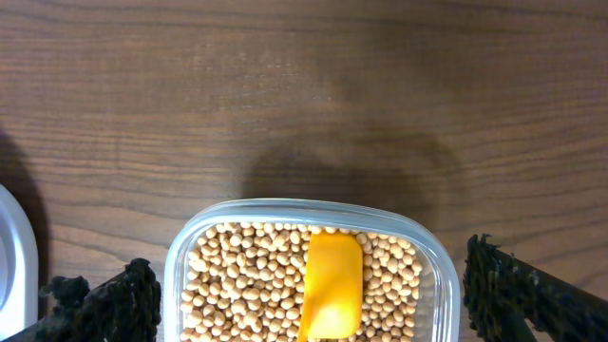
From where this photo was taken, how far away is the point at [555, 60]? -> 207 mm
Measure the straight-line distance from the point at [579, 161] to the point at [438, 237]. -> 108 mm
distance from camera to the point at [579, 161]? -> 210 mm
